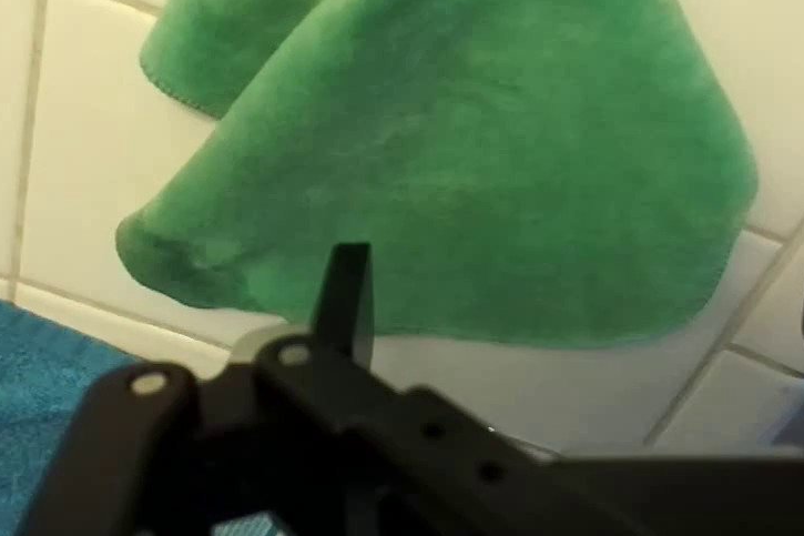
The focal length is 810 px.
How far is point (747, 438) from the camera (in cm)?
27.9
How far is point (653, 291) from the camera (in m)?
0.245
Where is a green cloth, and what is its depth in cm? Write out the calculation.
Location: (459, 100)
Opposite edges: (155, 26), (711, 69)
Apparent size = √((711 - 155)² + (69 - 26)²) = 558 px
Real size ≈ 14.5 cm
Depth = focal length × real size / apparent size = 810 × 14.5 / 558 = 21.0 cm
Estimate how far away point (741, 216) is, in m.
0.231
